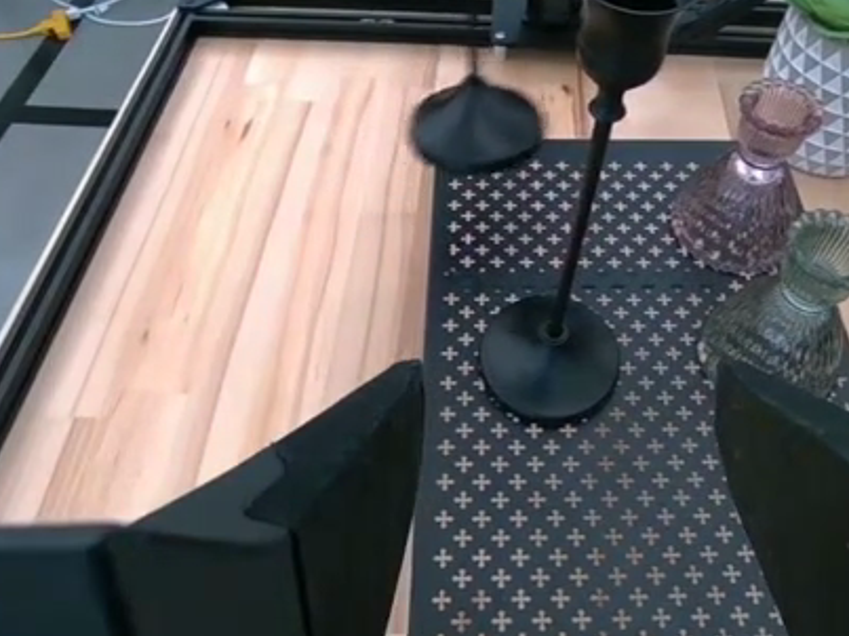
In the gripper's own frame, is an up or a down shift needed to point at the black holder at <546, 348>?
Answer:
down
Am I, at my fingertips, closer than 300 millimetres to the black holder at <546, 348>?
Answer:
yep
